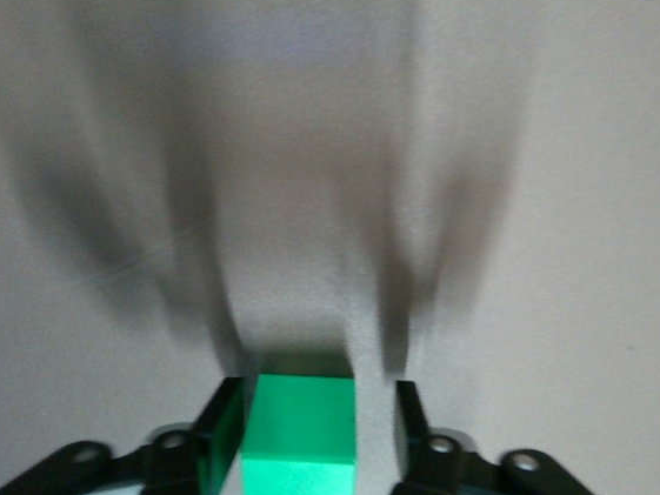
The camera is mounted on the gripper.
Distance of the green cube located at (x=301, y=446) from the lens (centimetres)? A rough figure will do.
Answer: around 13 centimetres
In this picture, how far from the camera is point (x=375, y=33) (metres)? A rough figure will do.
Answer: around 0.12 metres
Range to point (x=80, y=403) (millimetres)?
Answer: around 173 millimetres
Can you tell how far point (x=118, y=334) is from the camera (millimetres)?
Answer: around 160 millimetres
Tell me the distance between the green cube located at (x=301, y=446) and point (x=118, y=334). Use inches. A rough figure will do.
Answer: around 3 inches
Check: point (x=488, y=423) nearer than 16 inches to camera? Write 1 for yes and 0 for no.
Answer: 1
